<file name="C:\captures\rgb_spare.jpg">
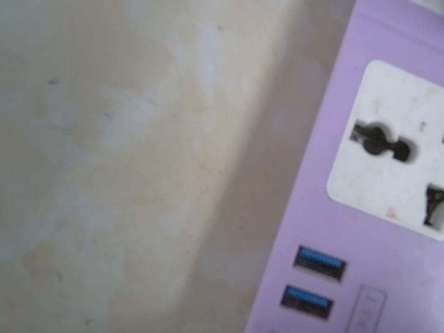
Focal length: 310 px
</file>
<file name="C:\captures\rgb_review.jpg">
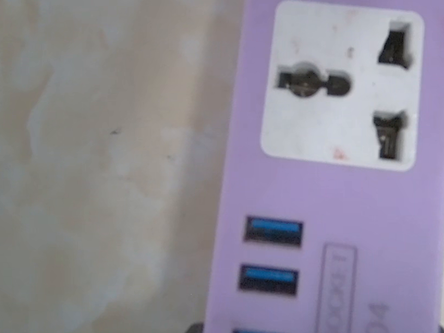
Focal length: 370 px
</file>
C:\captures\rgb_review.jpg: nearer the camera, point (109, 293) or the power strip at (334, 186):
The power strip at (334, 186).
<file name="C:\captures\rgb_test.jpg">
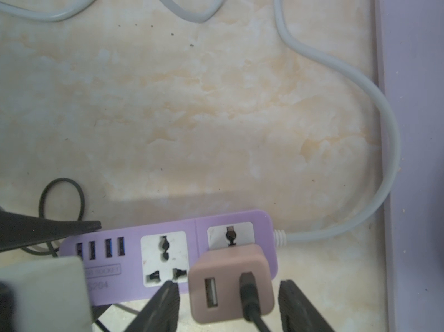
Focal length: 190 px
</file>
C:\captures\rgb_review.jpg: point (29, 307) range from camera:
11.5cm.
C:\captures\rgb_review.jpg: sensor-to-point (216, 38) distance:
10.3cm.
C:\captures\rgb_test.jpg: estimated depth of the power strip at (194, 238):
12.8cm.
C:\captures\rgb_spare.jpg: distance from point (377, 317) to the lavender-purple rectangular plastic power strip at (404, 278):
1.1cm.
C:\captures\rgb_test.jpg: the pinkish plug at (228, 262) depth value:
9.3cm.
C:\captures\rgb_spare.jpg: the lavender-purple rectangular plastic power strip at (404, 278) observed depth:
6.6cm.
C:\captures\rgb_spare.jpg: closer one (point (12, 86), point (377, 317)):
Point (377, 317).
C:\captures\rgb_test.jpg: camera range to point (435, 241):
14.6cm.
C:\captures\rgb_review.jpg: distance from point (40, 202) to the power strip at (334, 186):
8.3cm.
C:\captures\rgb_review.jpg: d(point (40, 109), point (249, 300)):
7.8cm.
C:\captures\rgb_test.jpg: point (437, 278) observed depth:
14.3cm.
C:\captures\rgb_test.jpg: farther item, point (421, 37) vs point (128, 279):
Point (421, 37).
